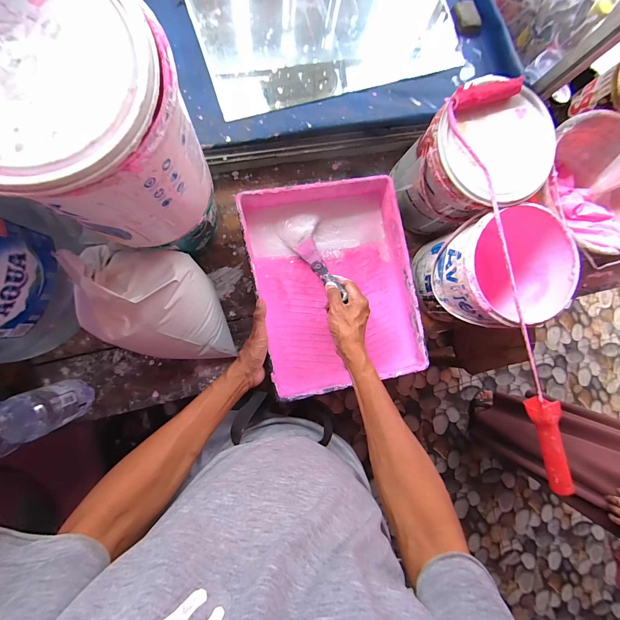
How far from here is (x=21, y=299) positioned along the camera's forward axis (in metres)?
0.353

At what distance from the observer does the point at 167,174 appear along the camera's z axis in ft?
0.892

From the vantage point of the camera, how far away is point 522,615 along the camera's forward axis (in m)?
1.415

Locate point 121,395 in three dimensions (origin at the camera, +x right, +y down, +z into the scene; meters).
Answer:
(-0.343, 0.156, 0.540)

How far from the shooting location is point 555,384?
1.511 metres

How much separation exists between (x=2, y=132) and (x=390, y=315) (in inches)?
20.61

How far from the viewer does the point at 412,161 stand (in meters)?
0.509

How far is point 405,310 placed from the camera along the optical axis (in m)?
0.555

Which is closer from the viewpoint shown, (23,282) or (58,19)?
(58,19)

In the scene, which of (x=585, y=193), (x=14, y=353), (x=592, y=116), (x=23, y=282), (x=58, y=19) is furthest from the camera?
(x=585, y=193)

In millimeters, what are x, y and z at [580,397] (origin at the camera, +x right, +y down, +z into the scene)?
(1395, 453, 1531)

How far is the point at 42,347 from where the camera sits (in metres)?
0.451

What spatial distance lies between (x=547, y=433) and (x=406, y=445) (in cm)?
24.5

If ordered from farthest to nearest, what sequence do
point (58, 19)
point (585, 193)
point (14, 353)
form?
1. point (585, 193)
2. point (14, 353)
3. point (58, 19)

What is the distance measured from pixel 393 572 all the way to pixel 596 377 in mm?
1908

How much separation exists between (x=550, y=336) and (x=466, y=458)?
75.1 cm

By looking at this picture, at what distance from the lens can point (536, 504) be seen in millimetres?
1493

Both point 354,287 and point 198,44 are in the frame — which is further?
point 198,44

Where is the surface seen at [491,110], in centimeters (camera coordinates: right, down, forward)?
(26.1, -28.7, 42.8)

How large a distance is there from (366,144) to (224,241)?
336mm

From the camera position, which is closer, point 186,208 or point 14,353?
point 186,208

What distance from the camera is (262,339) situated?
18.05 inches

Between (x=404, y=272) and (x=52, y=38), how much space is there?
0.500m
